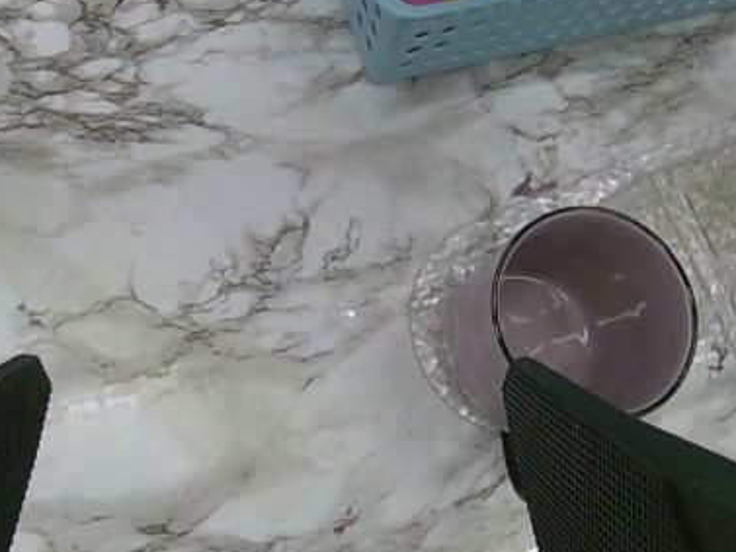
Which one is more distant from the lens: pixel (461, 143) or pixel (397, 521)?

Pixel (461, 143).

please estimate depth for pixel (725, 114)
[metres]

Roughly 0.464 meters.

From this vantage point, how far off is pixel (416, 22) in metres?

Roughly 0.358 meters.

Give me the depth of pixel (697, 201). [metres]

Roughly 0.444 meters.

